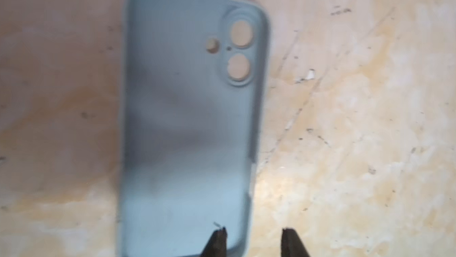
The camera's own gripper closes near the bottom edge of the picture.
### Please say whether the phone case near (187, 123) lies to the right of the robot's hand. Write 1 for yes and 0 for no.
0

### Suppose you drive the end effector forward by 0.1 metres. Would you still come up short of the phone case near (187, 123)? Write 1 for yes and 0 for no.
0

